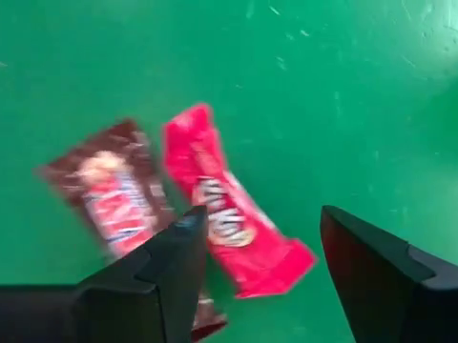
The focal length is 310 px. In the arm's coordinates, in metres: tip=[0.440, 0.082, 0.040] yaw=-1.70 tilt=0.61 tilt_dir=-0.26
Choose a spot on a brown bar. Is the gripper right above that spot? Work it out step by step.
Brown bar: pixel (120, 210)
Going straight down, the gripper lands at: (263, 227)
Error right in the picture ~ -0.057 m
Error up in the picture ~ 0.006 m
Picture right, in the arm's axes = (cos(yaw), sin(yaw)) = (cos(-1.70), sin(-1.70)) = (-0.129, -0.992)
Picture up, in the arm's axes = (-sin(yaw), cos(yaw)) = (0.992, -0.129)
Move = error right * picture right + error up * picture up = -0.057 * (-0.129, -0.992) + 0.006 * (0.992, -0.129) = (0.013, 0.056) m
Target = tip + move = (0.440, 0.082) + (0.013, 0.056) = (0.453, 0.138) m
Distance to move = sqrt(0.013**2 + 0.056**2) = 0.057 m
Lined up (within 0.02 m)? 0.057 >= 0.02, so no
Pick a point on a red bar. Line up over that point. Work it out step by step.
Red bar: pixel (230, 214)
Going straight down, the gripper lands at: (263, 227)
Error right in the picture ~ -0.014 m
Error up in the picture ~ 0.004 m
Picture right, in the arm's axes = (cos(yaw), sin(yaw)) = (cos(-1.70), sin(-1.70)) = (-0.129, -0.992)
Picture up, in the arm's axes = (-sin(yaw), cos(yaw)) = (0.992, -0.129)
Move = error right * picture right + error up * picture up = -0.014 * (-0.129, -0.992) + 0.004 * (0.992, -0.129) = (0.006, 0.013) m
Target = tip + move = (0.440, 0.082) + (0.006, 0.013) = (0.446, 0.095) m
Distance to move = sqrt(0.006**2 + 0.013**2) = 0.014 m
Lined up to begin with (within 0.02 m)? 0.014 < 0.02, so yes
